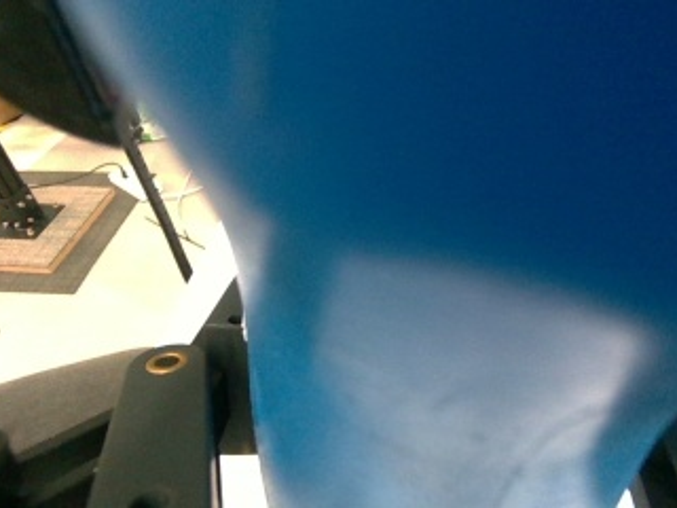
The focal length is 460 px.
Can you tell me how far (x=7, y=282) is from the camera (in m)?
1.424

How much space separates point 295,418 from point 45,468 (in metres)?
0.036

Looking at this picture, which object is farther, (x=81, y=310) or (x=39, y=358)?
(x=81, y=310)

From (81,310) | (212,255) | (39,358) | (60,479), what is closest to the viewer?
(60,479)

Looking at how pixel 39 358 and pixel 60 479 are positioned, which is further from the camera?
pixel 39 358

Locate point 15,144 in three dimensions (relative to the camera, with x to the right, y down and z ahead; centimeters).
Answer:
(-141.6, -48.1, 206.7)

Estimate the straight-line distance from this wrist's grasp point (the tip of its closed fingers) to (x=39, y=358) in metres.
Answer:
1.367

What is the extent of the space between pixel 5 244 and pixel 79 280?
0.350 metres

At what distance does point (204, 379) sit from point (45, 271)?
1.630 metres

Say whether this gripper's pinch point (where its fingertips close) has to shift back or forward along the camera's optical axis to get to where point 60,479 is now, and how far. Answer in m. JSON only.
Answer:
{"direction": "back", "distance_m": 0.044}

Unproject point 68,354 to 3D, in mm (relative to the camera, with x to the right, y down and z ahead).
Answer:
(-693, 259, 1208)

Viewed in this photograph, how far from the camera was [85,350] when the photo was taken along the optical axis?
1.215m

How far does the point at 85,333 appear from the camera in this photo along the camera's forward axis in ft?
4.117

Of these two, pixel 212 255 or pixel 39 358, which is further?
pixel 39 358

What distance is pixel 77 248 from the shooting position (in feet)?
5.000

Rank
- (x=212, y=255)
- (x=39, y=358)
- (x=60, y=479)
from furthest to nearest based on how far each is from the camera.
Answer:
(x=39, y=358)
(x=212, y=255)
(x=60, y=479)

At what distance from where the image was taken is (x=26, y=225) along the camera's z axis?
1.583m

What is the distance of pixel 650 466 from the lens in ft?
0.214

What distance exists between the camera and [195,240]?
1473mm

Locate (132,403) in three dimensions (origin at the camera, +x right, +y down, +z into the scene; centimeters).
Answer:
(-2.9, 2.1, 6.7)

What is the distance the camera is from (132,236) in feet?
5.121

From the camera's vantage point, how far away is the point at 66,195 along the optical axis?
1729mm

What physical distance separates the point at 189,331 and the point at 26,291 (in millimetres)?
1331

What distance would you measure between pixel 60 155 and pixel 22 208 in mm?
518

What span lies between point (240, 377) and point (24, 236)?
70.77 inches

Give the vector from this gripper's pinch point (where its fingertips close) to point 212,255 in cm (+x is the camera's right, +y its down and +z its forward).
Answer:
(-12.3, -0.6, 29.4)
